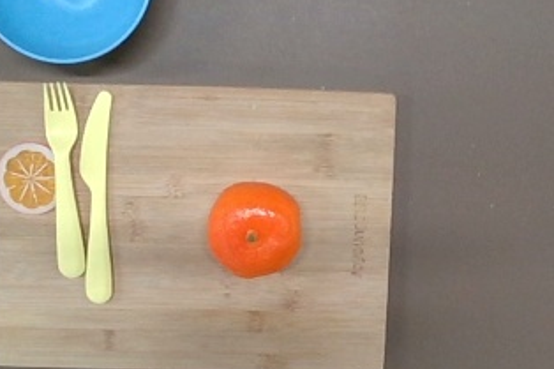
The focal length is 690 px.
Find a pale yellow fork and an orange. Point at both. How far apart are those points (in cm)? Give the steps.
Pale yellow fork: pixel (60, 115), depth ≈ 54.8 cm
Orange: pixel (256, 218), depth ≈ 51.0 cm
Difference in the image plane ≈ 17.8 cm
Depth difference = 54.8 − 51.0 = 3.8 cm
Total distance = √(difference in the image plane² + depth difference²) = √(17.8² + 3.8²) = 18.2 cm
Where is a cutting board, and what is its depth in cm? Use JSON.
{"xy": [177, 311], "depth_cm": 57.3}
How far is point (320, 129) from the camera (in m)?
0.56
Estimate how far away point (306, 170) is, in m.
0.56
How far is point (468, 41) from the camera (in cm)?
56.8
